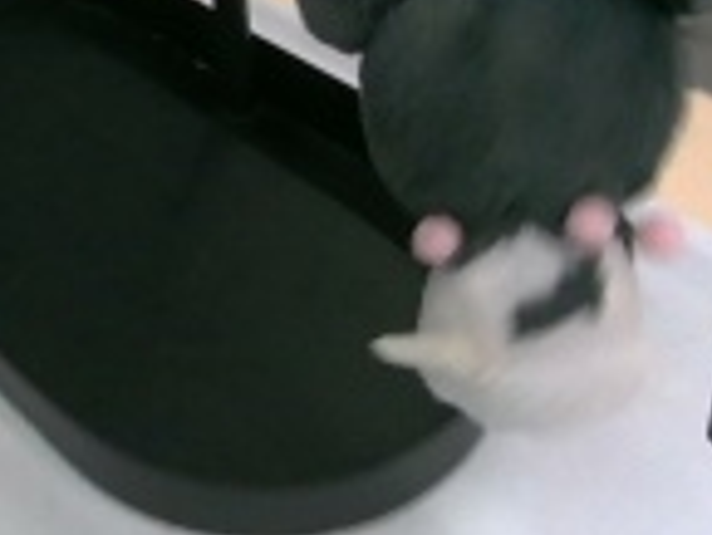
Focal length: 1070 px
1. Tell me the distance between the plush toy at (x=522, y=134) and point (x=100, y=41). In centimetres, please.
26.0 cm
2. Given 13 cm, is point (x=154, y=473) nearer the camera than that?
no
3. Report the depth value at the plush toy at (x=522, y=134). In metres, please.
0.217 m
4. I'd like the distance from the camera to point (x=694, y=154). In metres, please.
0.430 m
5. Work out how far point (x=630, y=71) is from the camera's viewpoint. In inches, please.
8.6 in
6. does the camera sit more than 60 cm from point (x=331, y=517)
no
